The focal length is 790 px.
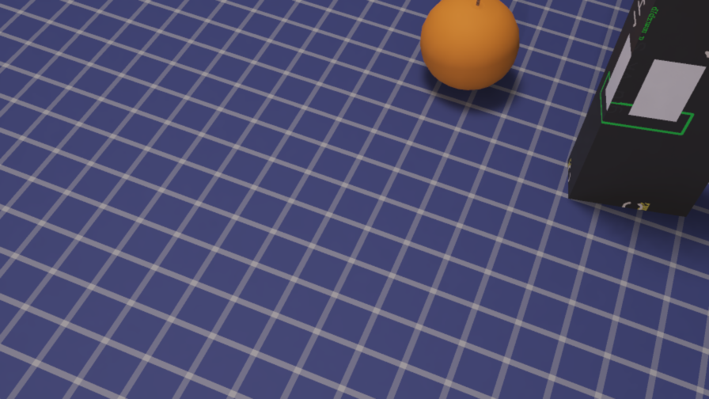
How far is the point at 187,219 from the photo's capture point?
0.553 m

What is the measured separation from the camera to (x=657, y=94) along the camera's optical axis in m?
0.493

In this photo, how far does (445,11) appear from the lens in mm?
605

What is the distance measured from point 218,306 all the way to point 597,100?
0.290 meters

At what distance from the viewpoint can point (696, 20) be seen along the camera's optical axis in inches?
17.58

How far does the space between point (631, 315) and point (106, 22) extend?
47.9cm

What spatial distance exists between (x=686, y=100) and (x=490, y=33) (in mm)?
158

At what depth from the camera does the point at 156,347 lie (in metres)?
0.493

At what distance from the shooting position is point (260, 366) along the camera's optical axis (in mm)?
489

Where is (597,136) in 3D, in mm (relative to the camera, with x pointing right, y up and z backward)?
(162, 42, -529)

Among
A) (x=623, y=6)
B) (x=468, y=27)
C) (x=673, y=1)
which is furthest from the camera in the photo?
(x=623, y=6)

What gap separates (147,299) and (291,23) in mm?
289

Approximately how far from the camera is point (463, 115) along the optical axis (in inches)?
24.79

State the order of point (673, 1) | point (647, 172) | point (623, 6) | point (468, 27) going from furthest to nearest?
point (623, 6) > point (468, 27) > point (647, 172) > point (673, 1)

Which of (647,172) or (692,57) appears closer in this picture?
(692,57)

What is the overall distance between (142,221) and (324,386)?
0.578 feet

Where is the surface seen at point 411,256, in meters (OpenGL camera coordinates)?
(0.039, -0.039, -0.545)

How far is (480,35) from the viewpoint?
592mm

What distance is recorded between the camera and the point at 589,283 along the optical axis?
540 mm

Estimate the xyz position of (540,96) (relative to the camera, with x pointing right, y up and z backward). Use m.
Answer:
(0.152, 0.084, -0.648)

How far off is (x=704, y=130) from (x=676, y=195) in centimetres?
6.7
